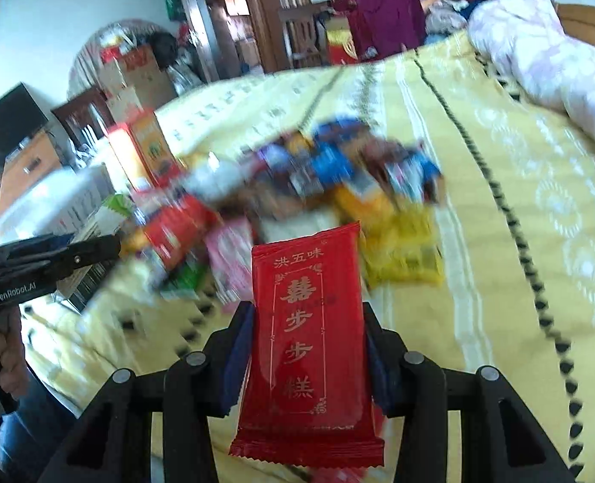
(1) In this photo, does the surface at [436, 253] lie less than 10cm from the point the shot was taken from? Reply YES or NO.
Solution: NO.
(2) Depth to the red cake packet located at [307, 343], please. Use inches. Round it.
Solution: Roughly 4in from the viewpoint.
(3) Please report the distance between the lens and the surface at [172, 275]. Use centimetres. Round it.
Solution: Looks like 27cm.
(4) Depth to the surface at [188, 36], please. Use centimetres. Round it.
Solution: Somewhere near 168cm.
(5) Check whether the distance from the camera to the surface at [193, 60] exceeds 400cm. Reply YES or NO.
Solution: NO.
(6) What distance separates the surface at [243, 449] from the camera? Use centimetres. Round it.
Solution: Around 7cm.
